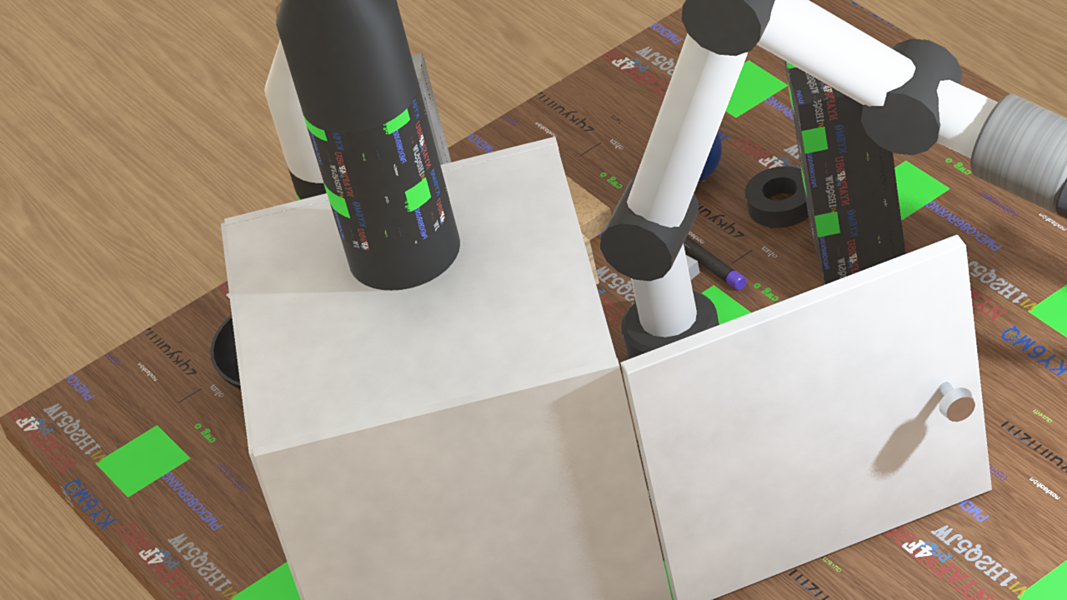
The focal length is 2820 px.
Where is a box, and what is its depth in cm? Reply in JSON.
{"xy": [844, 180], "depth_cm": 237.2}
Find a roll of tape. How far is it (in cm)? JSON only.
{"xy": [773, 187], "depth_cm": 254.0}
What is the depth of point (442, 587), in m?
2.148
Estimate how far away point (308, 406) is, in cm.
206.0
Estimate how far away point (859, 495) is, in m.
2.183
